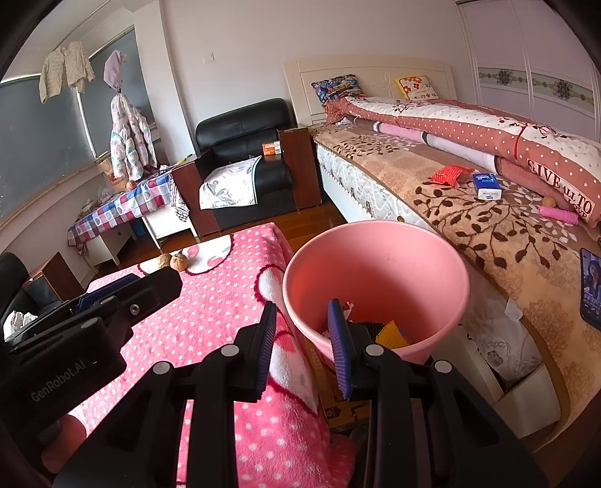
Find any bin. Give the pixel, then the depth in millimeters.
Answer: (376, 259), 364 mm
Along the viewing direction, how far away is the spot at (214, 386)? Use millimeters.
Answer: ~60 mm
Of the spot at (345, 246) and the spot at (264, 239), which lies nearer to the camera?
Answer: the spot at (345, 246)
